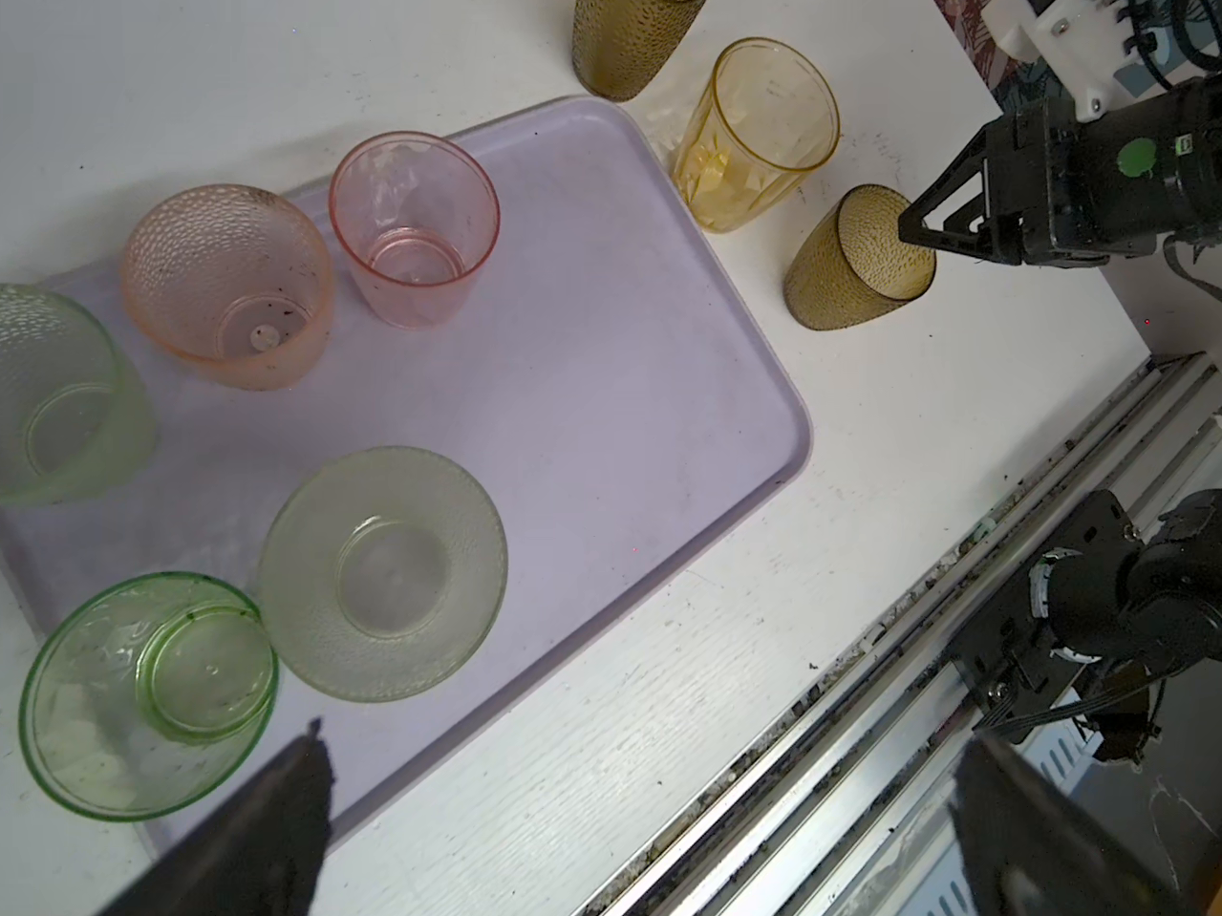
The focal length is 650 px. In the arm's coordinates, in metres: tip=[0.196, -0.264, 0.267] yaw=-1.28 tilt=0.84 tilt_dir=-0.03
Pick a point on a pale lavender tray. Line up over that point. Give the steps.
Pale lavender tray: pixel (603, 390)
Going straight down, the gripper lands at: (464, 668)
Error right in the image ≈ 0.069 m
Error up in the image ≈ 0.143 m
Image right, in the arm's axes = (cos(yaw), sin(yaw)) = (cos(-1.28), sin(-1.28)) = (0.287, -0.958)
Image up, in the arm's axes = (-sin(yaw), cos(yaw)) = (0.958, 0.287)
Move = error right × image right + error up × image up = 0.069 × (0.287, -0.958) + 0.143 × (0.958, 0.287) = (0.157, -0.025) m
Target = tip + move = (0.196, -0.264) + (0.157, -0.025) = (0.353, -0.289) m
Distance to move = √(0.157² + (-0.025)²) = 0.159 m
Lined up to begin with (within 0.02 m)? 0.159 ≥ 0.02, so no
